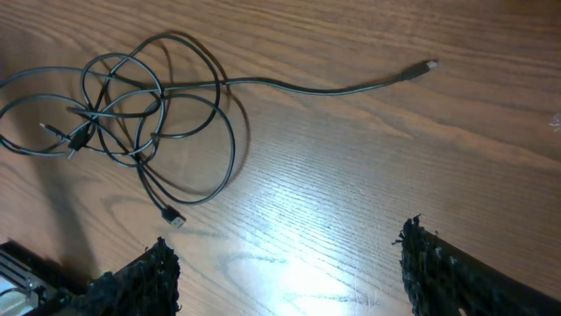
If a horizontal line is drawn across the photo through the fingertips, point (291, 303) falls below it.
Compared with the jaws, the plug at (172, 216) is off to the left.
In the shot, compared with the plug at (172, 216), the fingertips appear lower.
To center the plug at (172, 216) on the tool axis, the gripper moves 15 cm left and 17 cm down.
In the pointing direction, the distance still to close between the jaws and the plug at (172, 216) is 25 cm.
